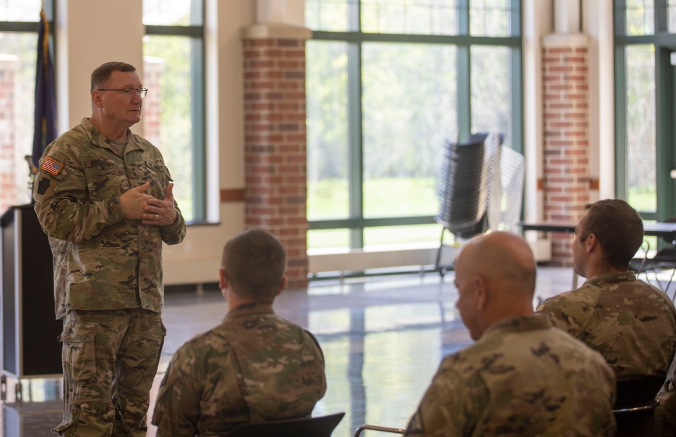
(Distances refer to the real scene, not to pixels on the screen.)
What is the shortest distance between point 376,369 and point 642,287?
6.11m

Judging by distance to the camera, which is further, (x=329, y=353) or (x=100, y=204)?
(x=329, y=353)

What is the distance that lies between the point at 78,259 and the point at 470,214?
42.3 feet

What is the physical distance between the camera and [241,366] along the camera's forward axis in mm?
4494

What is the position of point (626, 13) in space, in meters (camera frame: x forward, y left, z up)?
(21.88, -3.36, 2.38)

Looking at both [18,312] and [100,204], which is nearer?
[100,204]

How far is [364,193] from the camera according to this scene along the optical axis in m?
21.0

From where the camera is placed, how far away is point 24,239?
1010 centimetres

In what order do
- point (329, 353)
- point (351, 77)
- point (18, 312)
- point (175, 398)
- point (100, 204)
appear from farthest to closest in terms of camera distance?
point (351, 77)
point (329, 353)
point (18, 312)
point (100, 204)
point (175, 398)

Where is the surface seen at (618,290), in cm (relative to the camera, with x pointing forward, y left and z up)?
(561, -84, -22)

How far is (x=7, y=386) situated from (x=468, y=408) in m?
7.64

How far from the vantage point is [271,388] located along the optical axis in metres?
4.50

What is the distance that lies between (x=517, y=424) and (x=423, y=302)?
13.2 m

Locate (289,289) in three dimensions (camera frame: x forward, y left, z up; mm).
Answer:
(18581, 482, -699)

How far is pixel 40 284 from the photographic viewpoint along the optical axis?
10195 mm

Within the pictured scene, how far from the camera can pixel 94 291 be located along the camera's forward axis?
6726 millimetres

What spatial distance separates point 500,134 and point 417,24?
6.78ft

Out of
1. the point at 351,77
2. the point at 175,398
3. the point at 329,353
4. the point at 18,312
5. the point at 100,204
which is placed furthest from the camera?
the point at 351,77

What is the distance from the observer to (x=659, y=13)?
21458 mm

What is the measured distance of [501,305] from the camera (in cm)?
403

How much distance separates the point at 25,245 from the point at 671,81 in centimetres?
1290

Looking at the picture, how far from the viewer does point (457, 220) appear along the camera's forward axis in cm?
1957
